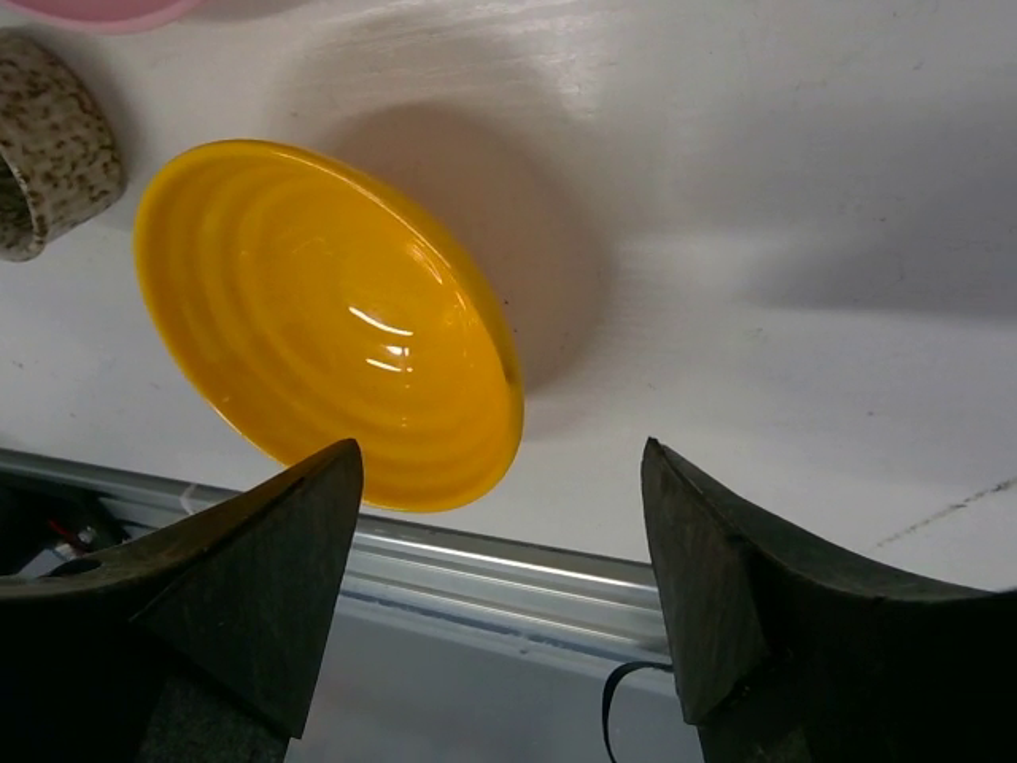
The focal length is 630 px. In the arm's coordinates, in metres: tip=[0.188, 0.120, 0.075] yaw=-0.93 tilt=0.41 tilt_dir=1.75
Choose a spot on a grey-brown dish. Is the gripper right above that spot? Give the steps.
Grey-brown dish: at (61, 170)
Going straight down, the gripper lands at: (527, 406)
Gap right in the image ≈ -0.173 m
Gap up in the image ≈ 0.032 m
Image right, in the arm's axes = (cos(yaw), sin(yaw)) = (cos(-0.93), sin(-0.93)) = (0.598, -0.802)
Image up, in the arm's axes = (-sin(yaw), cos(yaw)) = (0.802, 0.598)
Move = gap right * image right + gap up * image up = -0.173 * (0.598, -0.802) + 0.032 * (0.802, 0.598) = (-0.078, 0.158) m
Target = tip + move = (0.188, 0.120) + (-0.078, 0.158) = (0.110, 0.278) m
Distance to move = sqrt((-0.078)^2 + 0.158^2) = 0.176 m
Lined up (within 0.02 m)? 0.176 >= 0.02, so no
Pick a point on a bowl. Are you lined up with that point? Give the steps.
Bowl: at (312, 301)
Going straight down, the gripper lands at: (527, 406)
Gap right in the image ≈ -0.092 m
Gap up in the image ≈ -0.008 m (measured parallel to the ground, though from here the point appears above the landing spot)
Image right, in the arm's axes = (cos(yaw), sin(yaw)) = (cos(-0.93), sin(-0.93)) = (0.598, -0.802)
Image up, in the arm's axes = (-sin(yaw), cos(yaw)) = (0.802, 0.598)
Move = gap right * image right + gap up * image up = -0.092 * (0.598, -0.802) + (-0.008) * (0.802, 0.598) = (-0.061, 0.069) m
Target = tip + move = (0.188, 0.120) + (-0.061, 0.069) = (0.127, 0.189) m
Distance to move = sqrt((-0.061)^2 + 0.069^2) = 0.092 m
Lined up (within 0.02 m)? 0.092 >= 0.02, so no
